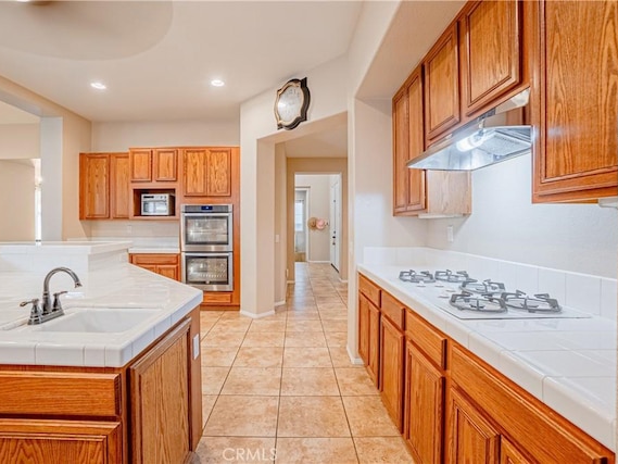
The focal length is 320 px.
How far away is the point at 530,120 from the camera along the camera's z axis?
1299 mm

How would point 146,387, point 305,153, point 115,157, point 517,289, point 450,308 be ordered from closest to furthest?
1. point 146,387
2. point 450,308
3. point 517,289
4. point 115,157
5. point 305,153

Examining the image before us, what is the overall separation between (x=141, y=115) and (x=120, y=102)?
529mm

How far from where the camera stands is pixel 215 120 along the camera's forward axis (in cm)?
494

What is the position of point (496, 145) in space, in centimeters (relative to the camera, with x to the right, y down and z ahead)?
(93, -43, 163)

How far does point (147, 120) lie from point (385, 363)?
4939mm

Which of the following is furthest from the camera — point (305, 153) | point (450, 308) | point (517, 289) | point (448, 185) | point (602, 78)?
point (305, 153)

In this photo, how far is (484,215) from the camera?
2.07 metres

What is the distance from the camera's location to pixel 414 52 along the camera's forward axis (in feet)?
6.78

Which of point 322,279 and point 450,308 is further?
point 322,279

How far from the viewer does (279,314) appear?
4380 mm

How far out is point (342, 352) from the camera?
310 cm

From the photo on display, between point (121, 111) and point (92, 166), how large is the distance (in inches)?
38.3

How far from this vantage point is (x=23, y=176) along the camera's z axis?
5764 millimetres

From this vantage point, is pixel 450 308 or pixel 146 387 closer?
pixel 146 387

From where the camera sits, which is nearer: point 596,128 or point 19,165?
point 596,128

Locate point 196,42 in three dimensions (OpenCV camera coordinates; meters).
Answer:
(-1.04, -1.73, 2.88)

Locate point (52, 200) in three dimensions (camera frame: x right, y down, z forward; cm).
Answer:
(-360, -44, 432)

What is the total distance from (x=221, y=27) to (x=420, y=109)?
1.81 m

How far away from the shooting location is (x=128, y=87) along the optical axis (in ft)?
12.3

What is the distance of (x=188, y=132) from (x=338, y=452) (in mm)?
4752

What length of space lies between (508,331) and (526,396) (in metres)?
0.26

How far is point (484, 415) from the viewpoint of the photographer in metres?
1.01
